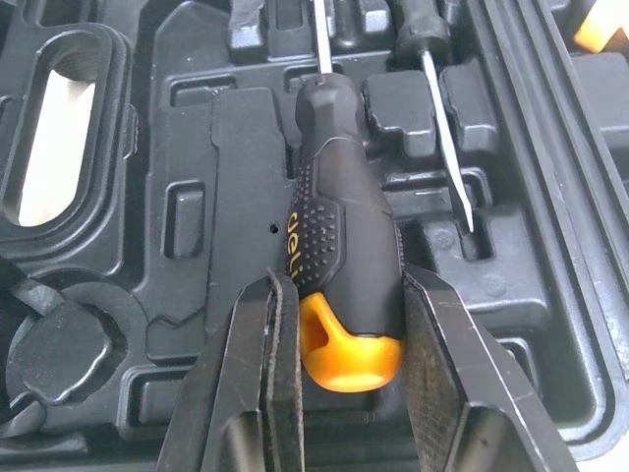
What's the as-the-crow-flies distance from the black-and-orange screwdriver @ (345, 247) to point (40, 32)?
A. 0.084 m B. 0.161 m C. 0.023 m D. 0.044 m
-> B. 0.161 m
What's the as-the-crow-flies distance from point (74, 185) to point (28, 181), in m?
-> 0.018 m.
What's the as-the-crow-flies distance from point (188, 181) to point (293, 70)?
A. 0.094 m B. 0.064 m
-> B. 0.064 m
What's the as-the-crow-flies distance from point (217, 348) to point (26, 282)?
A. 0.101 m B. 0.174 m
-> A. 0.101 m
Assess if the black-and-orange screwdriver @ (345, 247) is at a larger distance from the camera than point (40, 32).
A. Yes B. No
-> B. No
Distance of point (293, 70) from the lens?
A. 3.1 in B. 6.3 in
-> B. 6.3 in
